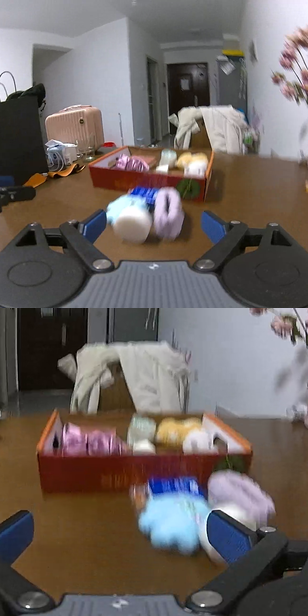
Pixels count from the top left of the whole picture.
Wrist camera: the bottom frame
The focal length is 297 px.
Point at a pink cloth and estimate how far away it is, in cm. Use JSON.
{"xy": [90, 439], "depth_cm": 51.3}
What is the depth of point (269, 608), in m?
0.050
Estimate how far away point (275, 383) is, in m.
1.174
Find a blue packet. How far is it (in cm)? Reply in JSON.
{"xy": [174, 486], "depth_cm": 41.4}
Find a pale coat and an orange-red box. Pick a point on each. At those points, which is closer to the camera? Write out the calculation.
Pale coat: at (135, 374), depth ≈ 133.7 cm
Orange-red box: at (122, 476), depth ≈ 42.5 cm
Compare the depths: 42.5 < 133.7
Closer to the camera: orange-red box
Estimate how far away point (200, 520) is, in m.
0.323
